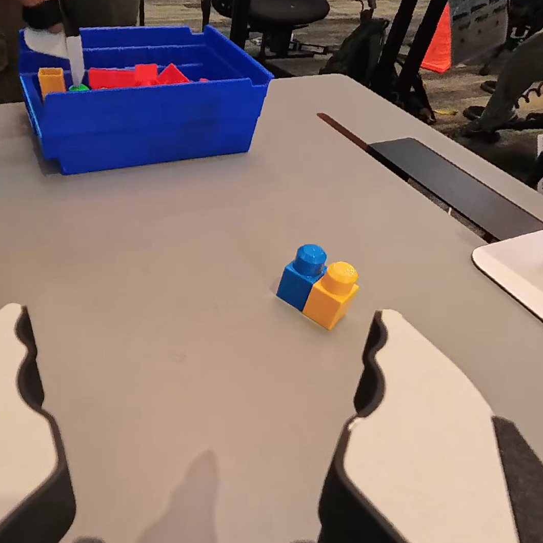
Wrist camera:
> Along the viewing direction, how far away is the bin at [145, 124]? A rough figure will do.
0.51 m
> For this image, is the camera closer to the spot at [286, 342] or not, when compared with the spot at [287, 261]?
yes
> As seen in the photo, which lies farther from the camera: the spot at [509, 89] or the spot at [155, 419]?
the spot at [509, 89]
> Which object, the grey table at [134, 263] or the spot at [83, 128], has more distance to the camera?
the spot at [83, 128]
